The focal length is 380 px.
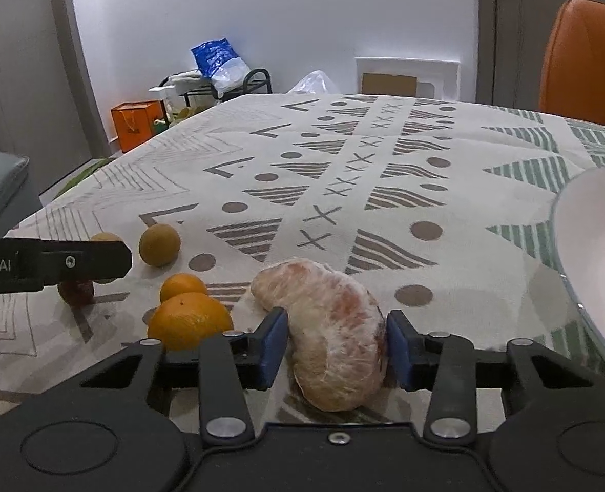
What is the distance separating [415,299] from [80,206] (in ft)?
0.97

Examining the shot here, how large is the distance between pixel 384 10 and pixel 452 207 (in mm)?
1505

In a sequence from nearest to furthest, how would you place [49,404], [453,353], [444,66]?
[49,404] < [453,353] < [444,66]

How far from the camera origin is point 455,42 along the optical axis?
1.31 meters

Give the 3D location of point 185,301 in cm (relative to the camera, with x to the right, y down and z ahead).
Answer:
(-5.1, 2.4, 16.0)

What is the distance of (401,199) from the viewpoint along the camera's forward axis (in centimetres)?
23.4

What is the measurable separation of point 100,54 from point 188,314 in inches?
108.65

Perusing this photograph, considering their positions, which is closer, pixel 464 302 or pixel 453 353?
pixel 453 353

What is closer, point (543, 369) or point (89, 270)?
point (543, 369)

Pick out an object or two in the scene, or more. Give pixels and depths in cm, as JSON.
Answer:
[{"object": "white plate", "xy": [584, 216], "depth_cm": 16.5}, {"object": "peeled pomelo segment", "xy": [335, 337], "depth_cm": 12.7}]

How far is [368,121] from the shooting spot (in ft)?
1.22

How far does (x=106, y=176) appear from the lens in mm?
354

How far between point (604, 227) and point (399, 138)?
199 mm

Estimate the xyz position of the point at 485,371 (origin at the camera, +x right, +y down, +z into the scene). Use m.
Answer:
(0.044, 0.032, 0.082)

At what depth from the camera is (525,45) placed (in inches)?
46.02

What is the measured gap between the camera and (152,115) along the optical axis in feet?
7.08

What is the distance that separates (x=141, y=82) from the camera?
2.17 m

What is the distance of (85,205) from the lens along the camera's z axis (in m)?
0.31
